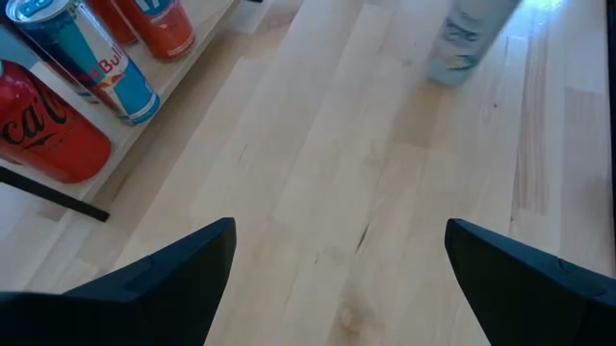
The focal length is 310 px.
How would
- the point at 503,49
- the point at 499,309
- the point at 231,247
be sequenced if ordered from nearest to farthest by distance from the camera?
the point at 499,309 → the point at 231,247 → the point at 503,49

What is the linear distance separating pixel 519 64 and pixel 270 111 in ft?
1.081

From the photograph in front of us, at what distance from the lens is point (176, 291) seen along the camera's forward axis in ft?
0.228

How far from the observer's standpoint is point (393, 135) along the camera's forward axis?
0.370 m

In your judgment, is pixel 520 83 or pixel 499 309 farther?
pixel 520 83

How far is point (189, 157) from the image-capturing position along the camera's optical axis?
38.0 cm

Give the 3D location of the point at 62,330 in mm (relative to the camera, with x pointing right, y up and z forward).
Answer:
(-34, -21, 42)

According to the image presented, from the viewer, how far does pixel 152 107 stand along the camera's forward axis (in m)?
0.350

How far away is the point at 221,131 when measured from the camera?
393mm

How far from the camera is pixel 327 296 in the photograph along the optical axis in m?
0.299

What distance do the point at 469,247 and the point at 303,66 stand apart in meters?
0.383

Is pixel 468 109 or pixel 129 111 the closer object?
pixel 129 111

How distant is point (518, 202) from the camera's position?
12.77 inches

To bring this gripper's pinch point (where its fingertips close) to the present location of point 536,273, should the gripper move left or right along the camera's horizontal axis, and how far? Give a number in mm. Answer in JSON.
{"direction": "right", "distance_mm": 39}

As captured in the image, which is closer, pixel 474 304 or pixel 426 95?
pixel 474 304

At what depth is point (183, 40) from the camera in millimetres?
377

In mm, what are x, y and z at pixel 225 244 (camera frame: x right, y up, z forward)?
(-26, -21, 95)

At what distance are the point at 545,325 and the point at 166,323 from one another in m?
0.081

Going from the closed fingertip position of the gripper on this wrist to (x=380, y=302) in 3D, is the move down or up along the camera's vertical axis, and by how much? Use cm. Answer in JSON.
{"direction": "down", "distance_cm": 10.0}

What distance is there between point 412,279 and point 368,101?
21.8cm

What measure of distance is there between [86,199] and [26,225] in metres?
0.110

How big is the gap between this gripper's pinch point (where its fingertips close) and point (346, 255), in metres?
0.215

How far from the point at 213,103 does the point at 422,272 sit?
325mm

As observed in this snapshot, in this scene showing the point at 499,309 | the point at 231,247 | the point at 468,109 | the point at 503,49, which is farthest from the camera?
the point at 503,49

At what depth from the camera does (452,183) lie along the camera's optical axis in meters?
0.339

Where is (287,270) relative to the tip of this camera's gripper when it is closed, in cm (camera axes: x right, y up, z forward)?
(-3.4, -7.6, 20.3)

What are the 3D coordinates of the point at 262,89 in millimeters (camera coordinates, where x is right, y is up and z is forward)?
(-65, 116, 417)
